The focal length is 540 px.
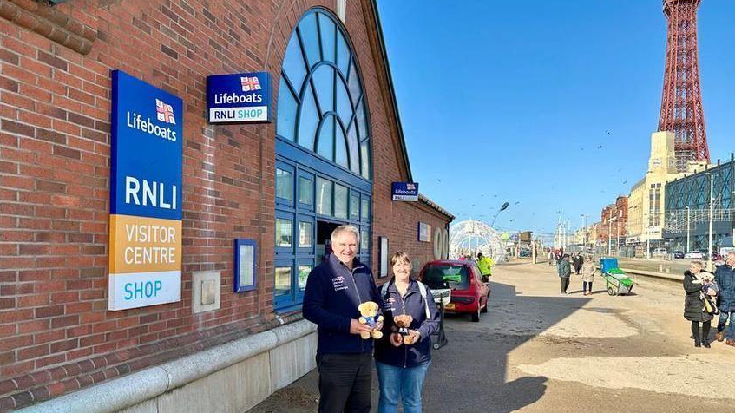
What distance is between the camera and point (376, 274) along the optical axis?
11433mm

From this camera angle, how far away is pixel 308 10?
7.74 metres

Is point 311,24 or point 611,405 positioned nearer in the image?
point 611,405

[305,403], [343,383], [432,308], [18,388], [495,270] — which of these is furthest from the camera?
[495,270]

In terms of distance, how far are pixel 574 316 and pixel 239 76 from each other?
1118 cm

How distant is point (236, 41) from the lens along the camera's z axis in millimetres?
5517

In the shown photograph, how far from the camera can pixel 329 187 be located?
861 centimetres

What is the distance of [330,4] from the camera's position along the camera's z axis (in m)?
8.59

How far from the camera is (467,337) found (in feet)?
32.4

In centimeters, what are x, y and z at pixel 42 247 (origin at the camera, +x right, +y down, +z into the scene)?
(-190, 24, 313)

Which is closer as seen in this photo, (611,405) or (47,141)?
(47,141)

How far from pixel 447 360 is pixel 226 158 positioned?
4567mm

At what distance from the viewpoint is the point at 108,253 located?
3.61 metres

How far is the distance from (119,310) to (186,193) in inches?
47.1

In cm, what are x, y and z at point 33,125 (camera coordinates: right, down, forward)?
(-192, -47, 308)

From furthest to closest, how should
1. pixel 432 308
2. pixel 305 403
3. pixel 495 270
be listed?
1. pixel 495 270
2. pixel 305 403
3. pixel 432 308

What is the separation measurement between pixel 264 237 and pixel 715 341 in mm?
8529

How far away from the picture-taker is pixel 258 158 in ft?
19.2

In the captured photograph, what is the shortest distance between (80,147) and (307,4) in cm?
495

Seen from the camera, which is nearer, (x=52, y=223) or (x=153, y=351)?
(x=52, y=223)

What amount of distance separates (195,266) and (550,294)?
16979mm

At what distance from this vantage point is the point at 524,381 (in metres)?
6.71

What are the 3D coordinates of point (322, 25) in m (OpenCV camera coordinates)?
(-0.72, -2.87, 8.53)
